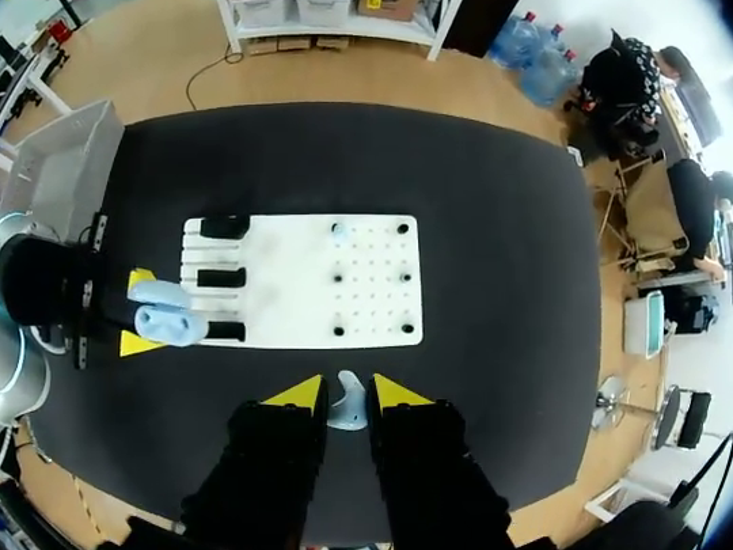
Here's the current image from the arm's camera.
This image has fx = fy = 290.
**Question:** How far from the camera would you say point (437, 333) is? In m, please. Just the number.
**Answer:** 0.347

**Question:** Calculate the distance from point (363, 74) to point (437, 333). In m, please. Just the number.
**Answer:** 1.448

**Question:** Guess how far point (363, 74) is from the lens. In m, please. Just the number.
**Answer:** 1.245

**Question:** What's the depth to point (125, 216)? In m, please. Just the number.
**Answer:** 0.308

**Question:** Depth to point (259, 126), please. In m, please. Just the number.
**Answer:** 0.352

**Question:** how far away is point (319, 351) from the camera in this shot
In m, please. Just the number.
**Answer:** 0.325

